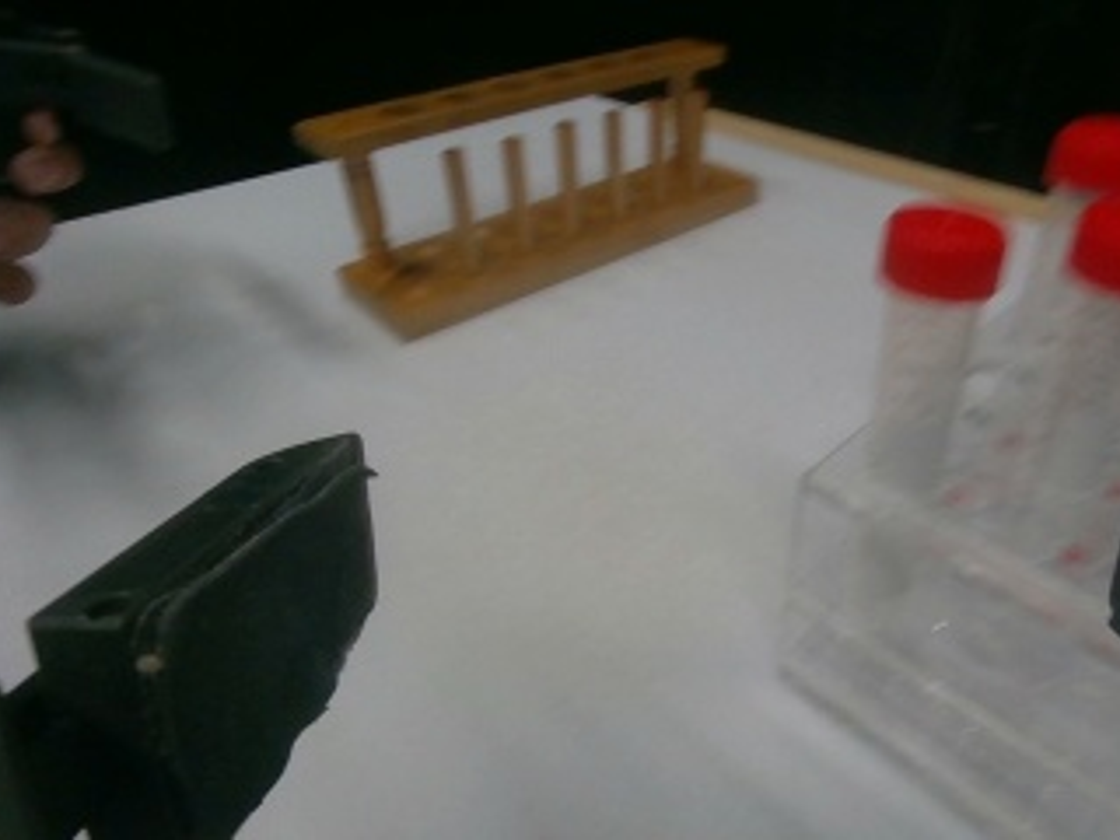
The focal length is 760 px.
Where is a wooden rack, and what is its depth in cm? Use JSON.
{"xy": [432, 281], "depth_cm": 36.0}
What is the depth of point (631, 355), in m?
0.336
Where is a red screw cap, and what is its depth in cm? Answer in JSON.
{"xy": [939, 243], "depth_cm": 12.4}
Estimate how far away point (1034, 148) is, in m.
1.737
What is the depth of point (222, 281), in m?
0.401
